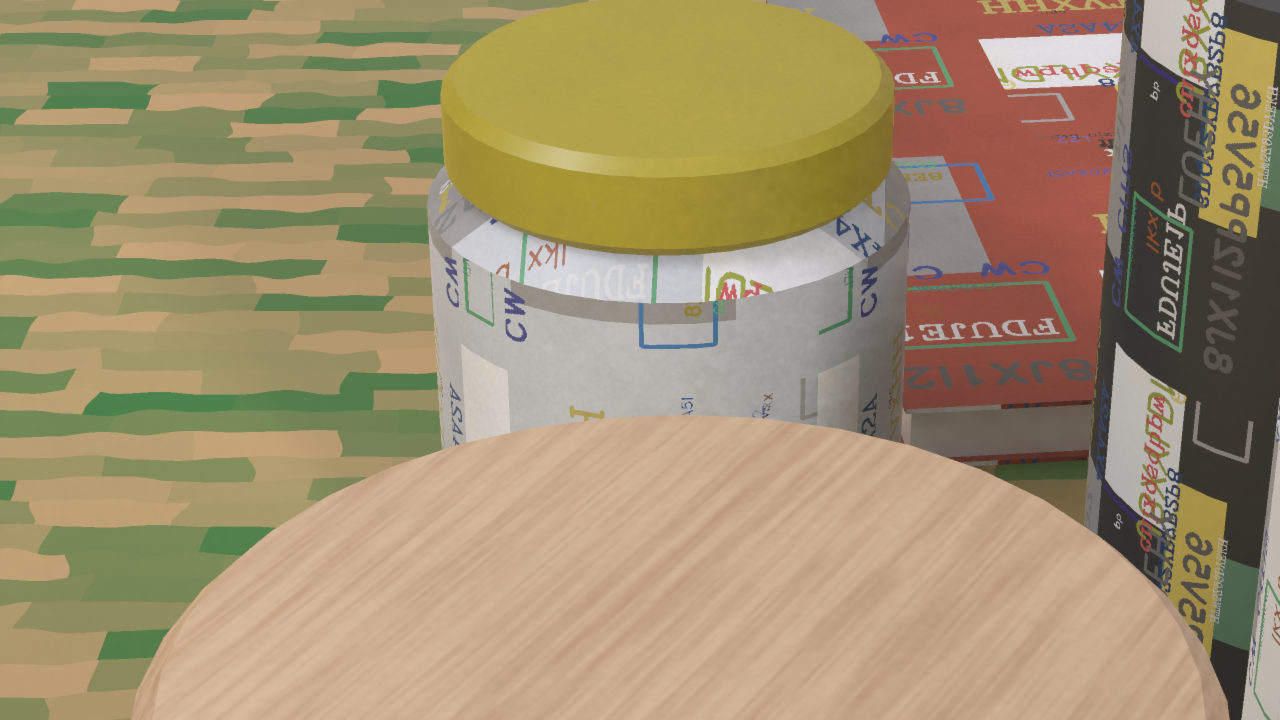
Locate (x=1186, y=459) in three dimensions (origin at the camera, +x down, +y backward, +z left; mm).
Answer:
(14, -356, -75)

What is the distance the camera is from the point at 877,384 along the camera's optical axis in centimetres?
38.8

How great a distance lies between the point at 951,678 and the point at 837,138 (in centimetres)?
19.3

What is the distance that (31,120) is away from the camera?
24.68 inches

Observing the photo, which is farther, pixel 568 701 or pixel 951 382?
pixel 951 382

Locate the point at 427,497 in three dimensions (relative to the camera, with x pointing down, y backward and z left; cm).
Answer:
(1.1, -20.2, 1.7)

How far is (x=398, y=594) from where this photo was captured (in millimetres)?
191

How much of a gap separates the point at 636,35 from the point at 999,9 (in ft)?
0.88

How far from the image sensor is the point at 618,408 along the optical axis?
372 mm

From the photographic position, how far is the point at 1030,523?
0.20 meters

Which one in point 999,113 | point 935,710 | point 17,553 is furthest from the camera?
point 999,113

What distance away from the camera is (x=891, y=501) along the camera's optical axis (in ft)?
0.66

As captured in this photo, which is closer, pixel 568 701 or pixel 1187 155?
pixel 568 701

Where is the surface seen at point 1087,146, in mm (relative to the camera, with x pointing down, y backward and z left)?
(-47, -572, -99)

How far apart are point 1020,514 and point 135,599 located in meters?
0.27

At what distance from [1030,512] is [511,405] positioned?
0.616 feet

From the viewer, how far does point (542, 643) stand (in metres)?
0.18

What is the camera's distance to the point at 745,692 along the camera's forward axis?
17.9cm

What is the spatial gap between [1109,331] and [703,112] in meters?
0.07

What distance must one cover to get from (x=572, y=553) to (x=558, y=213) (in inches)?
6.78

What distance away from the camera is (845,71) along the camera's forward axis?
0.38m

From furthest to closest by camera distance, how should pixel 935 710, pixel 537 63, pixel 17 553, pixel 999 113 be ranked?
pixel 999 113 → pixel 17 553 → pixel 537 63 → pixel 935 710
